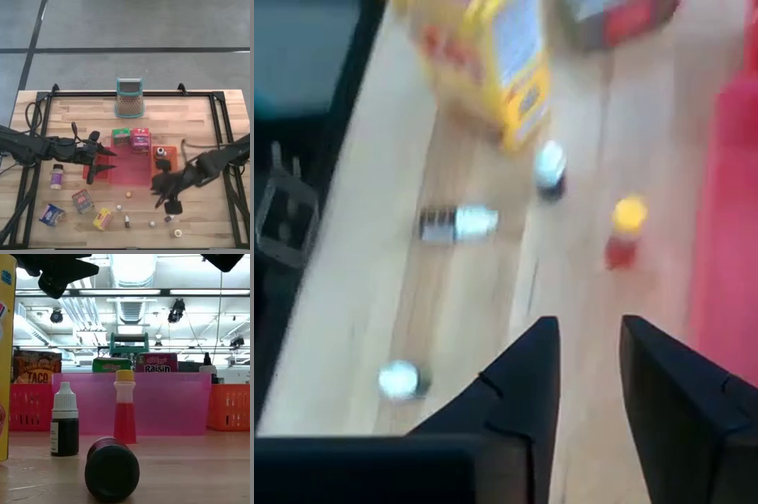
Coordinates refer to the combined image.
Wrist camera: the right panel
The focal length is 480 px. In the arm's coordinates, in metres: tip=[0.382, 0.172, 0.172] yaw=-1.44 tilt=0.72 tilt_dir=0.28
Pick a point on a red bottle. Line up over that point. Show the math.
Red bottle: pixel (625, 232)
Where the gripper would land: (612, 398)
Offset right in the image ~ 0.011 m
Offset up in the image ~ 0.080 m
Image right, in the arm's axes = (cos(yaw), sin(yaw)) = (cos(-1.44), sin(-1.44)) = (0.130, -0.991)
Image up, in the arm's axes = (-sin(yaw), cos(yaw)) = (0.991, 0.130)
Move = offset right * image right + offset up * image up = 0.011 * (0.130, -0.991) + 0.080 * (0.991, 0.130) = (0.081, -0.001) m
Goal = tip + move = (0.382, 0.172) + (0.081, -0.001) = (0.463, 0.171) m
Distance to move = sqrt(0.081**2 + (-0.001)**2) = 0.081 m
Lined up before the move (within 0.02 m)? 0.081 >= 0.02, so no
